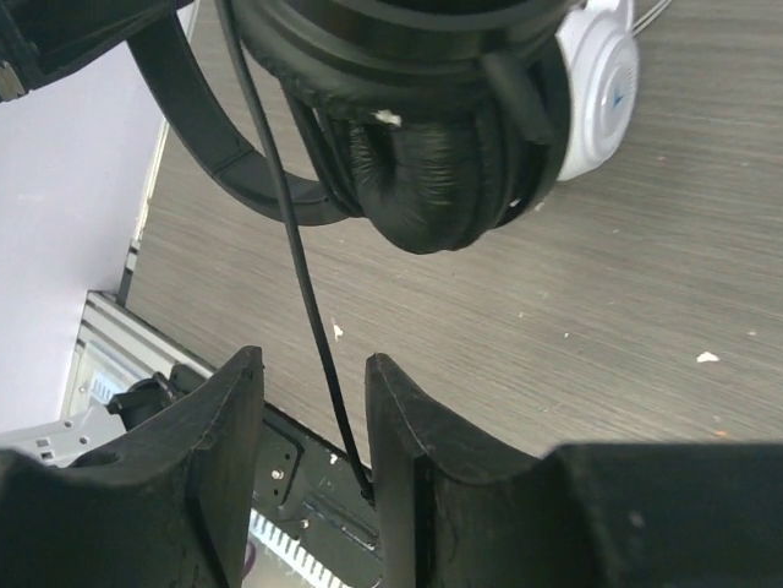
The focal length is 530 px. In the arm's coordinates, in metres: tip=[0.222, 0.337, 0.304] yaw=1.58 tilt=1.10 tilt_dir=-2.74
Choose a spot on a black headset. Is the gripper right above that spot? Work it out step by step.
Black headset: pixel (427, 88)
Where the gripper would land: (556, 356)
Gap right in the picture ≈ 0.054 m, after correcting for the viewing angle (in raw pixels, the point is left of the landing spot)
Gap up in the picture ≈ 0.049 m
Picture right, in the arm's axes = (cos(yaw), sin(yaw)) = (cos(1.58), sin(1.58)) = (-0.009, 1.000)
Picture up, in the arm's axes = (-sin(yaw), cos(yaw)) = (-1.000, -0.009)
Move = gap right * picture right + gap up * picture up = 0.054 * (-0.009, 1.000) + 0.049 * (-1.000, -0.009) = (-0.049, 0.054) m
New position = tip + move = (0.222, 0.337) + (-0.049, 0.054) = (0.173, 0.391) m
Distance to move = sqrt((-0.049)^2 + 0.054^2) = 0.073 m
Lined up (within 0.02 m)? 0.073 >= 0.02, so no
